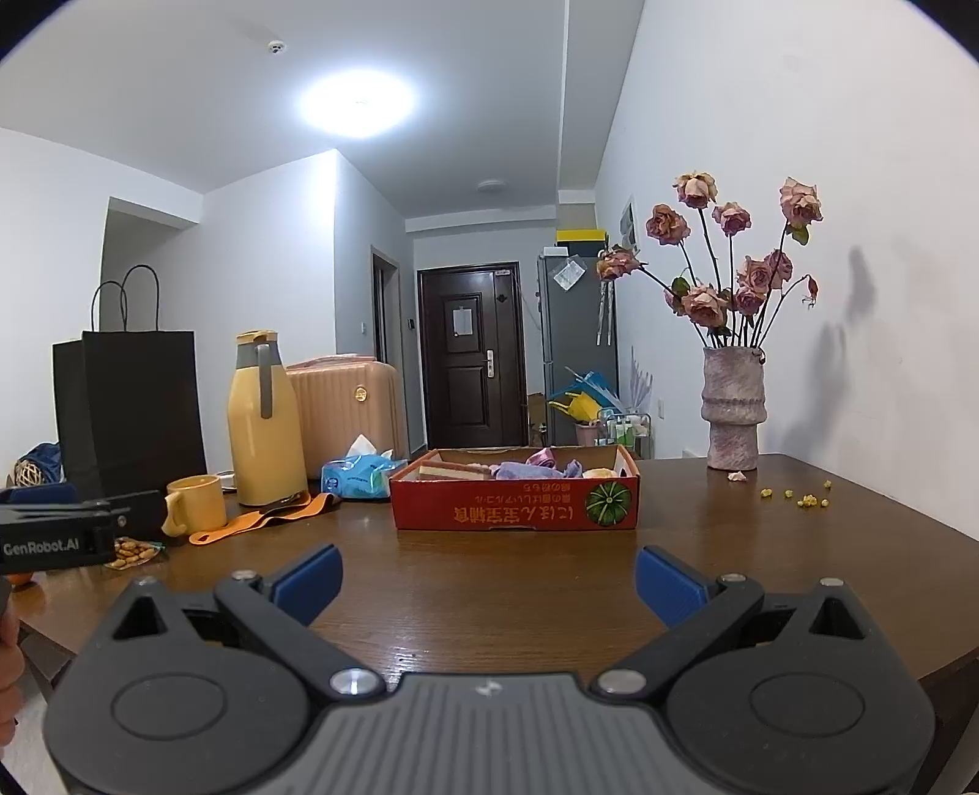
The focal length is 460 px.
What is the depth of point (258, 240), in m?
2.886
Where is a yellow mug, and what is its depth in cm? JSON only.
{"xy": [195, 501], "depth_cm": 57.3}
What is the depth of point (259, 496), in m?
0.722
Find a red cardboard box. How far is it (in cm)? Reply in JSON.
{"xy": [576, 503], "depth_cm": 55.5}
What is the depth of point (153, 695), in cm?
4.1
